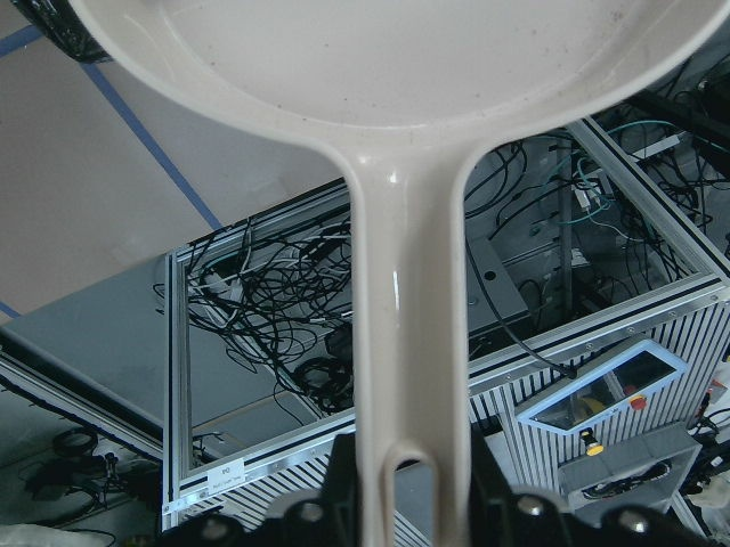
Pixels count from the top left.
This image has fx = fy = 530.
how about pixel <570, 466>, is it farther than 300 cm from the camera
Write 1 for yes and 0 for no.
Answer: 0
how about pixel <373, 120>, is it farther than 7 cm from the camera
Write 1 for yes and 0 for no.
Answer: 1
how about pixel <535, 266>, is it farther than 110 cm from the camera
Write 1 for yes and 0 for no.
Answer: 1
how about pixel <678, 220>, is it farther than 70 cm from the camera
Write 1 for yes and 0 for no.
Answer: 1
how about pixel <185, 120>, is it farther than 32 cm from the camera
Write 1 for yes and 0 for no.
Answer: 1
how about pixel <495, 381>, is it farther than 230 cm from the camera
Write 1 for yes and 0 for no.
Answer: 0
